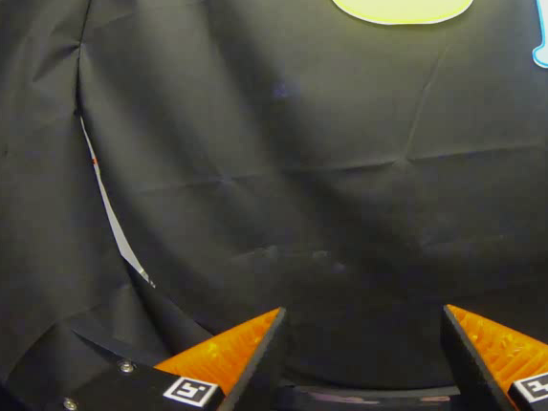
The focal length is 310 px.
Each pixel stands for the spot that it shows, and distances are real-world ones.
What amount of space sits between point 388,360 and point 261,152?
689mm

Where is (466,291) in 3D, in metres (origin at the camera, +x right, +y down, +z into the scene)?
(0.418, 0.235, 0.588)

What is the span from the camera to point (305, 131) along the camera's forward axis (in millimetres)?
524

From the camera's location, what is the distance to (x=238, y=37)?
0.461m

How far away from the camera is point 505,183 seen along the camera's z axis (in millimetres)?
475

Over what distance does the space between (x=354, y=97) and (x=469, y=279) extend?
1.661 ft

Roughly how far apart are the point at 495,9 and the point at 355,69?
0.310 meters

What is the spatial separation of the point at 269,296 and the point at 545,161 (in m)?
0.665

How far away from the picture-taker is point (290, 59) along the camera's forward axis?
18.65 inches

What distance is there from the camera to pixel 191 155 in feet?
1.783

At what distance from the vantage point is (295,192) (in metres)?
0.576

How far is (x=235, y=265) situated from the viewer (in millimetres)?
639

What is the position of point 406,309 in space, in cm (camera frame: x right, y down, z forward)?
(28.7, 28.1, 63.6)

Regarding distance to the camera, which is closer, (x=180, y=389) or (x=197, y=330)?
(x=180, y=389)

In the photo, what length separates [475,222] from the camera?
52.2 centimetres

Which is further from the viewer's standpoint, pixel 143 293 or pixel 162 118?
pixel 143 293

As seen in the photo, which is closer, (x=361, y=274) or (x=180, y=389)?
(x=180, y=389)

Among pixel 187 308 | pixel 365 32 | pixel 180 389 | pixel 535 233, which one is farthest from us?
pixel 187 308

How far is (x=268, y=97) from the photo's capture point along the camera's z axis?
0.507 m

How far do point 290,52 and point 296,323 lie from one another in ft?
2.142

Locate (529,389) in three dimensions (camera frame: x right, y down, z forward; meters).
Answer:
(0.064, 0.064, 0.051)

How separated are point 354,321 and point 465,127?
542mm

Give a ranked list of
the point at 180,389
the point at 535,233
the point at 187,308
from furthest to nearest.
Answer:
the point at 187,308
the point at 535,233
the point at 180,389
